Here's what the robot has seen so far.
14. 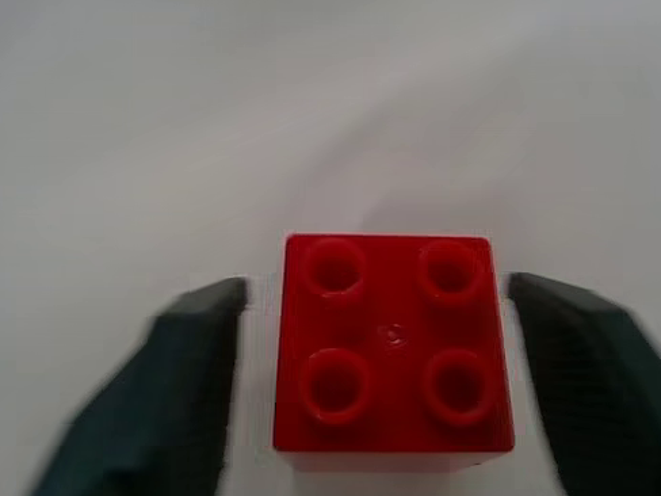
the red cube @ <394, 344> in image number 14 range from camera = 0.086 m.
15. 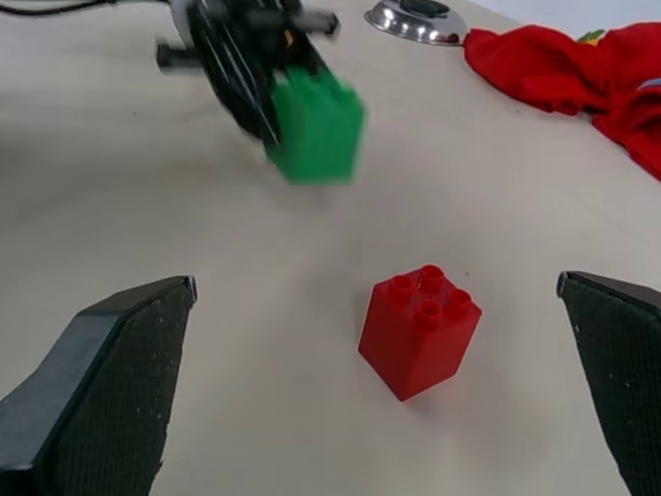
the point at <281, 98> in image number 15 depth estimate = 0.239 m.
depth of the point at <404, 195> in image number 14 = 0.136 m.
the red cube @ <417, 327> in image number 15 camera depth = 0.194 m.
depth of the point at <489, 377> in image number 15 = 0.225 m.
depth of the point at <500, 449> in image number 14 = 0.078 m.
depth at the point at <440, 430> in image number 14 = 0.080 m.
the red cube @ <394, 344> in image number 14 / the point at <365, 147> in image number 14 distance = 0.071 m.
